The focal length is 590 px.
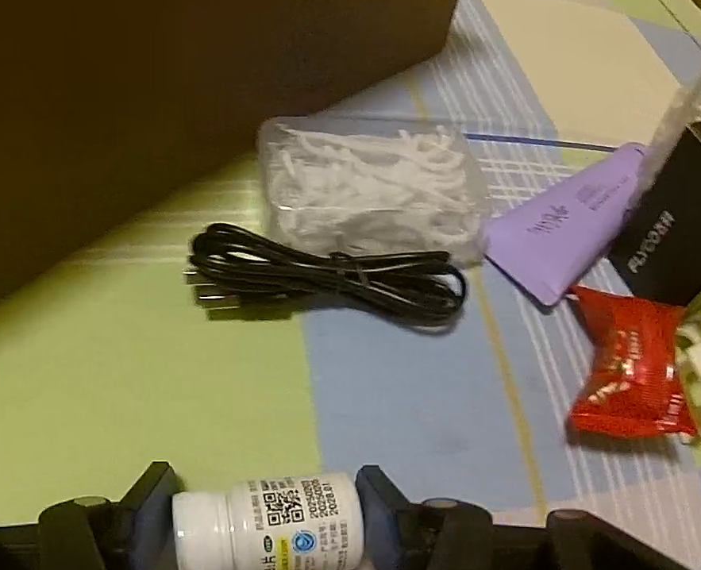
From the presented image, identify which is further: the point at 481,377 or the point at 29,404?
the point at 481,377

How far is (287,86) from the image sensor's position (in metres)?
0.228

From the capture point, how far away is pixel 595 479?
0.180 m

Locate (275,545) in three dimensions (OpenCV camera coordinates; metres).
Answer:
(-0.016, 0.060, 0.127)

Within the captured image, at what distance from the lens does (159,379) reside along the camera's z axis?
6.90 inches

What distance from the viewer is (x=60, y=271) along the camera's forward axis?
192 mm

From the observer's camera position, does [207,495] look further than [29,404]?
No

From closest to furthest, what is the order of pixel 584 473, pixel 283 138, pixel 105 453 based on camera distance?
pixel 105 453 → pixel 584 473 → pixel 283 138

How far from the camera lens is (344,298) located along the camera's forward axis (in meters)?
0.205

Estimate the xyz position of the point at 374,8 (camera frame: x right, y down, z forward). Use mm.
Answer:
(13, -118, 233)

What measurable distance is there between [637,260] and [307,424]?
153mm

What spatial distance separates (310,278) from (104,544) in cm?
11.5

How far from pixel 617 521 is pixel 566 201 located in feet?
0.420

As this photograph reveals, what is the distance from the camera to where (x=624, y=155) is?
250 millimetres

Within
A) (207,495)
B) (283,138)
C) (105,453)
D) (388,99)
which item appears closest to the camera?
(207,495)

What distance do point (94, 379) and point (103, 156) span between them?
7.2cm

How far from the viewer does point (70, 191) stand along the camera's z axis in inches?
6.85

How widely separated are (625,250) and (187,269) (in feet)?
0.582

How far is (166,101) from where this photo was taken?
0.596 feet

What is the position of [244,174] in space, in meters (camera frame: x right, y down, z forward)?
(-0.042, -0.045, 0.233)

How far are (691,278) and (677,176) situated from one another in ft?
0.127

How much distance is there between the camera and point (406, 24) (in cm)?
26.1

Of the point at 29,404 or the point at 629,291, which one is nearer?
the point at 29,404
